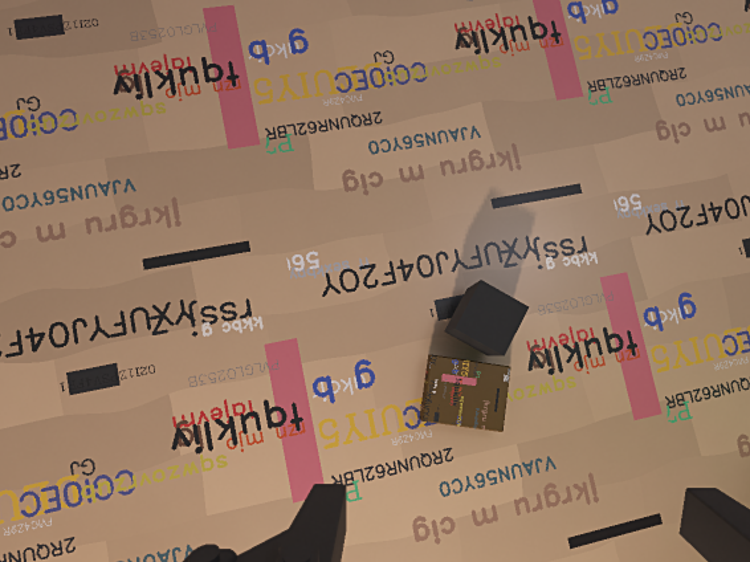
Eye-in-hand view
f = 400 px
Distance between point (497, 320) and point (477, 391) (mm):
48
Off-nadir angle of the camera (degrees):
10
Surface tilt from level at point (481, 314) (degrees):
0
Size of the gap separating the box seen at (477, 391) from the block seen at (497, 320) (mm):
5
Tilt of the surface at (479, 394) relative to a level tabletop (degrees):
0
